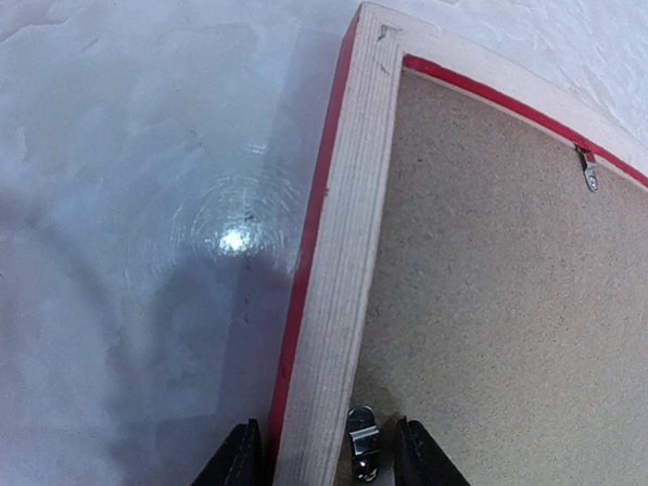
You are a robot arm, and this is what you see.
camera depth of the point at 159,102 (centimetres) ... 10.0
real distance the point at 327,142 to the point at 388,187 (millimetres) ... 21
